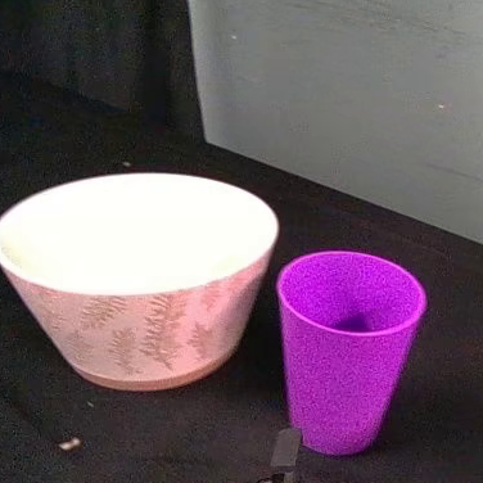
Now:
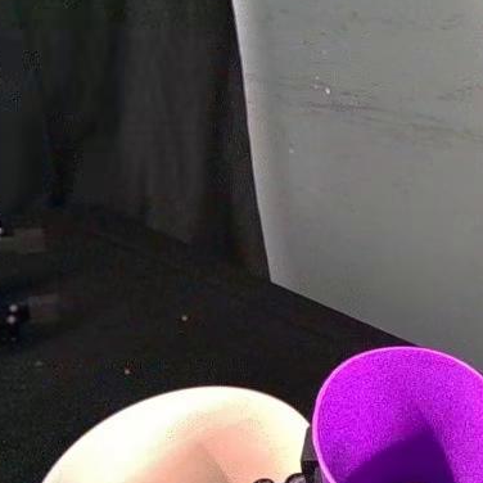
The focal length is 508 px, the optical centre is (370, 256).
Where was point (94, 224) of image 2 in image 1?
[17, 85]
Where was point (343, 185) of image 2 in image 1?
[287, 73]
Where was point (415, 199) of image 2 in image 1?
[359, 88]
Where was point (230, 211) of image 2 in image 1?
[168, 93]
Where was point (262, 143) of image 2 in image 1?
[202, 26]
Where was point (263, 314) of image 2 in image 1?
[208, 166]
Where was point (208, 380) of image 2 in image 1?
hidden
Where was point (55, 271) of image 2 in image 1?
out of view
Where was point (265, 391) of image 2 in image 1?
hidden
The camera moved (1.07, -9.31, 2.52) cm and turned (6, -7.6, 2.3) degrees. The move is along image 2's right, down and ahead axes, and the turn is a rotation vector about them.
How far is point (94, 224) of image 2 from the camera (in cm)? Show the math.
Same point in image 1: (17, 85)
Lens distortion: small
Without the rotation = (17, 85) rotated by (-6, 7.6, -2.3) degrees = (112, 164)
Parallax in y = 164 − 224 = -60 px
Pixels from centre = 164 − 256 = -92 px
Depth = (focal length × move down − pixels from centre × move ahead) ÷ parallax = (508 × (-9.31) − (-92) × 2.52) ÷ (-60) = (-4729.48 − (-231.84)) ÷ (-60) = -4497.64 ÷ (-60) = 75.0 cm
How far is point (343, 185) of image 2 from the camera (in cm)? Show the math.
Same point in image 1: (287, 73)
Lens distortion: small
Without the rotation = (287, 73) rotated by (-6, 7.6, -2.3) degrees = (351, 135)
Parallax in y = 135 − 185 = -50 px
Pixels from centre = 135 − 256 = -121 px
Depth = (focal length × move down − pixels from centre × move ahead) ÷ parallax = (508 × (-9.31) − (-121) × 2.52) ÷ (-50) = (-4729.48 − (-304.92)) ÷ (-50) = -4424.56 ÷ (-50) = 88.5 cm
